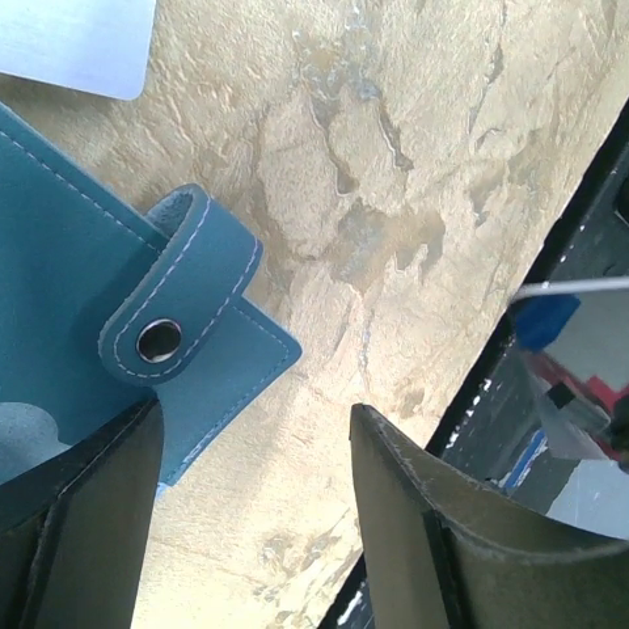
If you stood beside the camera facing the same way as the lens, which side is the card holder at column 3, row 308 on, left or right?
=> left
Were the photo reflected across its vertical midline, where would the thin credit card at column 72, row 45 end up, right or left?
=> right
